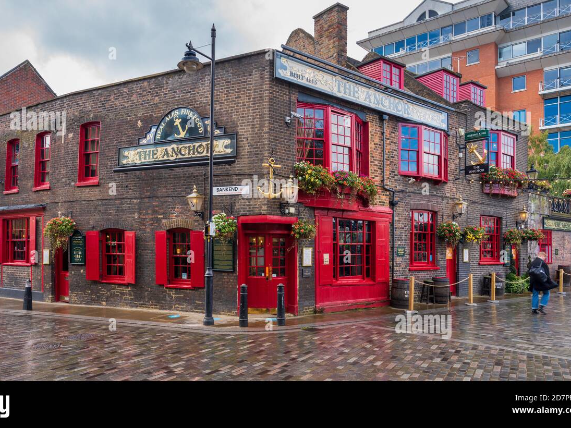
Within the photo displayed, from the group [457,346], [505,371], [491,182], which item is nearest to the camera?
[505,371]

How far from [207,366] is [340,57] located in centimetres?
1180

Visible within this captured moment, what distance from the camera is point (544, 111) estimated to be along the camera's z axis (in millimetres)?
38873

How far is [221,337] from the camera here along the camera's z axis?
9.08 metres

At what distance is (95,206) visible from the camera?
1390cm

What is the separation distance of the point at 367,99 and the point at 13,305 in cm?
1384

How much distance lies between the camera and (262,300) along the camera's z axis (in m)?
11.6

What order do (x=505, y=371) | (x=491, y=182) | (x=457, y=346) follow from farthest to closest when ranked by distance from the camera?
(x=491, y=182)
(x=457, y=346)
(x=505, y=371)

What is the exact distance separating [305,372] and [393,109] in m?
10.7

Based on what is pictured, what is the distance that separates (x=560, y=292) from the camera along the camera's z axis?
18951mm

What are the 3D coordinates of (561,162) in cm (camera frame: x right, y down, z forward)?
(1732, -322, 2694)

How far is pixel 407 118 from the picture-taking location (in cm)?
1509

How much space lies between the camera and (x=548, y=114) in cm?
3866

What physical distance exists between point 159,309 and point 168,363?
19.2 ft

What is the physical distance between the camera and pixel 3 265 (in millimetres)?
16280

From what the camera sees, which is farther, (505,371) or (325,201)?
(325,201)

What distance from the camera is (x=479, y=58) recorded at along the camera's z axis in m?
41.0

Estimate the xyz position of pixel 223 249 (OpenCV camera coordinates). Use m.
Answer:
(-1.71, 0.98, 11.54)

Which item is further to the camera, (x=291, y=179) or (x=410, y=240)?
(x=410, y=240)

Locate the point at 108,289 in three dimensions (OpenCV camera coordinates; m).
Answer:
(-5.82, 2.47, 13.51)

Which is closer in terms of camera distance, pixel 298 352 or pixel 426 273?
pixel 298 352

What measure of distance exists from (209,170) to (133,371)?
585 cm

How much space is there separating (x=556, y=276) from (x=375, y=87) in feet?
52.0
